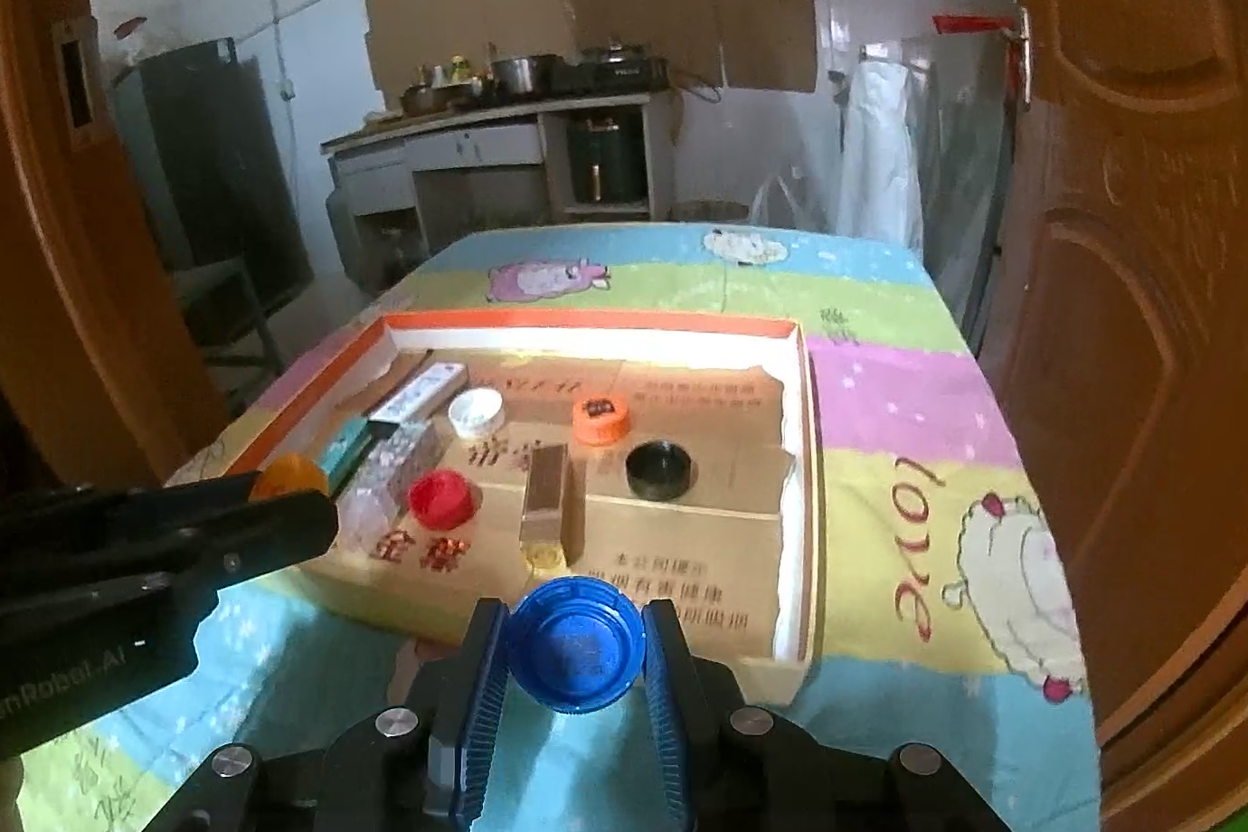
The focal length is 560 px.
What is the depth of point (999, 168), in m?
0.755
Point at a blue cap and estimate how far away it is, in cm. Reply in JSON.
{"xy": [577, 636], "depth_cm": 11.8}
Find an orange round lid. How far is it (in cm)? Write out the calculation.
Location: (601, 416)
Endpoints: (572, 420), (629, 420)
Size in pixels = 629 - 572 = 57 px
True size ≈ 2.9 cm
Depth = focal length × true size / size in pixels = 560 × 2.9 / 57 = 28.5 cm
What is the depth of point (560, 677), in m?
0.113
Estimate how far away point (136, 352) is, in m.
0.286
